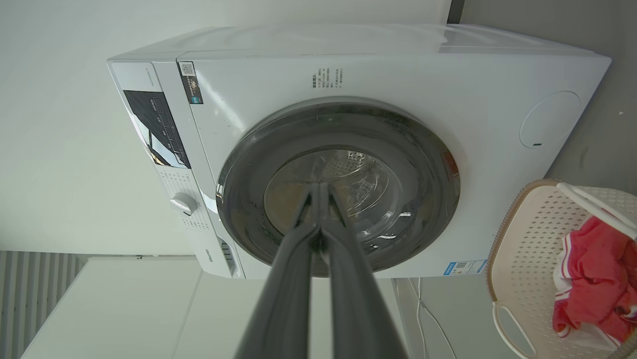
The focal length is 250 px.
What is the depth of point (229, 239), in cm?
61.8
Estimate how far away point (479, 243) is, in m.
0.631
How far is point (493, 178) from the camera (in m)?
0.503
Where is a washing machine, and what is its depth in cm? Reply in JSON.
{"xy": [419, 113], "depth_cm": 41.5}
